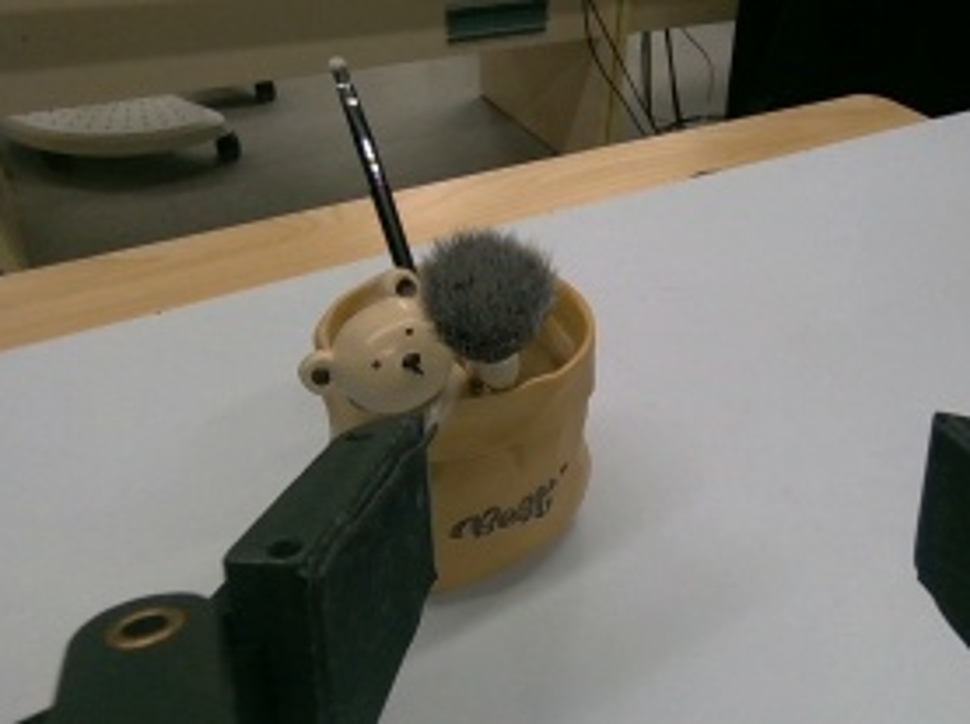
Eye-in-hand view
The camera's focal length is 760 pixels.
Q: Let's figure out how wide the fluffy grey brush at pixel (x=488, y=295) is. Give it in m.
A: About 0.023 meters
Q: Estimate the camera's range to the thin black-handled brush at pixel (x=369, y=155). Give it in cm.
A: About 21.7 centimeters
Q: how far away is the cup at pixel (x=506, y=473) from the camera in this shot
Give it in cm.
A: About 21.0 centimeters
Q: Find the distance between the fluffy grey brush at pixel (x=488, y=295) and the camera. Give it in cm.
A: About 13.6 centimeters
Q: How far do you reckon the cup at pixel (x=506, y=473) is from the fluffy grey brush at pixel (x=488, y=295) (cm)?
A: About 8.3 centimeters
